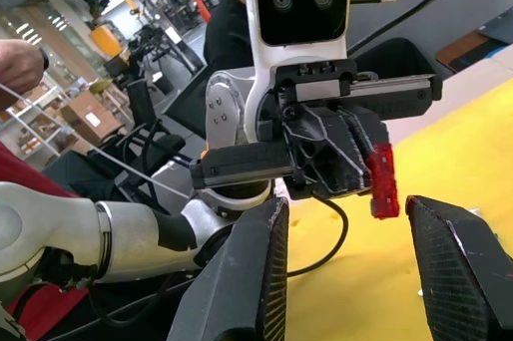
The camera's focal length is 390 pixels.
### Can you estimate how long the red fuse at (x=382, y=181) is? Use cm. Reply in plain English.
2.2 centimetres end to end.

